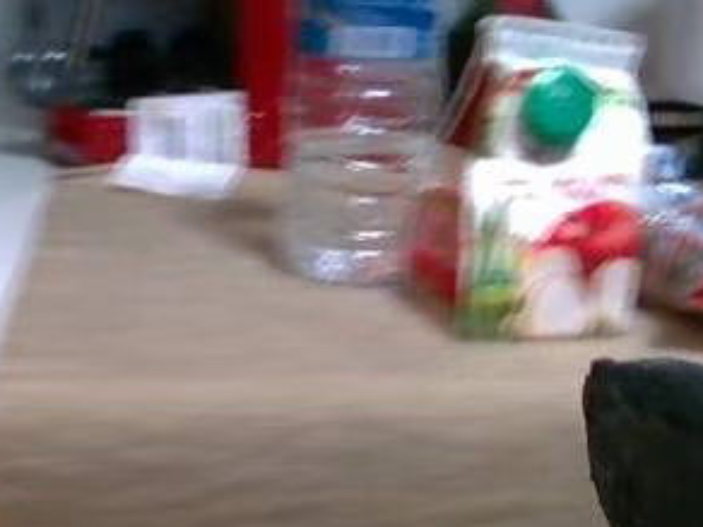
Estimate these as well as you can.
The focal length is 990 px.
### Find the distance between the spot at (521, 44) and the camera. A rough figure will do. Answer in a sentence.
The spot at (521, 44) appears at a camera distance of 0.39 m.

### What depth does the camera see the spot at (292, 456) at? A rough figure will do. Answer in a sentence.
The camera's distance to the spot at (292, 456) comes out to 0.34 m.

### How far away from the viewer does the spot at (347, 263) sit? A rough figure will do. Answer in a sentence.
The estimated depth of the spot at (347, 263) from the camera is 0.45 m.

### How much distance separates the camera from the spot at (696, 347)? A rough figure will do. Answer in a sentence.
Along the camera's viewing axis, the spot at (696, 347) is 0.40 m out.

